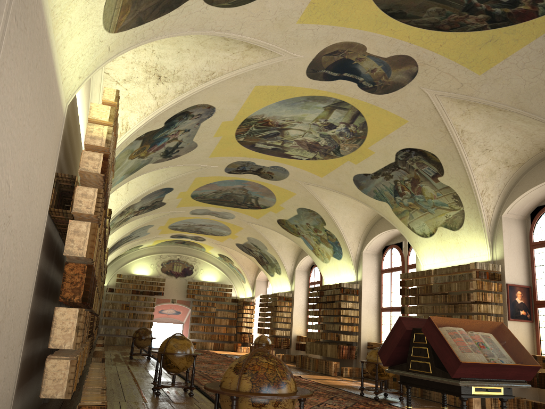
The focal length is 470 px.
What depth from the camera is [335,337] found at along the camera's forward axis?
20.1 m

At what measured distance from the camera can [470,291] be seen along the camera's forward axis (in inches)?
557

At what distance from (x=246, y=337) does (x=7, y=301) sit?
31.0m

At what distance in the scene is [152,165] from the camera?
47.4 ft

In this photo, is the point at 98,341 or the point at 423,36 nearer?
the point at 423,36

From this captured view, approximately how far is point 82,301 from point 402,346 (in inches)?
177

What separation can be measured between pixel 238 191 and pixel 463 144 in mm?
10757

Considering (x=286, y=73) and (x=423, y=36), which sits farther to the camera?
(x=286, y=73)

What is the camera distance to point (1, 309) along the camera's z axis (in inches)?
152

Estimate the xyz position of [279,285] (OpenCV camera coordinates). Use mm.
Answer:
(453, 4484, 29722)

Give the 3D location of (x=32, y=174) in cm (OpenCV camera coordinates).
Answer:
(-221, -36, 433)

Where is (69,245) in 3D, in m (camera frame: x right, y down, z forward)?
(-2.58, 0.40, 5.99)

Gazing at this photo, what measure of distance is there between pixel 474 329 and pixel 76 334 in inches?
202

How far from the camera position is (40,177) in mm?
4762

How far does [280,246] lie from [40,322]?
20456 mm

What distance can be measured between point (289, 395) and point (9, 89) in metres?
3.90

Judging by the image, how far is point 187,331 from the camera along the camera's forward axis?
35.6 m

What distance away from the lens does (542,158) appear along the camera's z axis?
12.5m

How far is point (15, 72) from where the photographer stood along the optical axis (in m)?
3.23

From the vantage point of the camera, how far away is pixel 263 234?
2653 centimetres

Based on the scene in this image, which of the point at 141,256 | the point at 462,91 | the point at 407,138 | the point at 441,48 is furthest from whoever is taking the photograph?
the point at 141,256

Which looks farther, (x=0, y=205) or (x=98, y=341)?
(x=98, y=341)

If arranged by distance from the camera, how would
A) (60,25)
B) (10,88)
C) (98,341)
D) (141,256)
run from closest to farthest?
(10,88) → (60,25) → (98,341) → (141,256)
